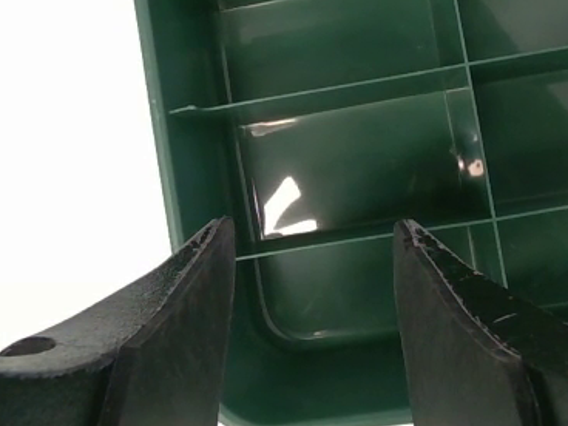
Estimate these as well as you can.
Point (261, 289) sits 31 cm from the camera.
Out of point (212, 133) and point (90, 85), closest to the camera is point (212, 133).
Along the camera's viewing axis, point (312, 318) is 31 cm out.
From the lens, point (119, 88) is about 32 cm away.
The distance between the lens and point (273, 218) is 31 cm.
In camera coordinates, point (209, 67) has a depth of 29 cm.
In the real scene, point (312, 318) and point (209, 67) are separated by 13 cm, point to point.
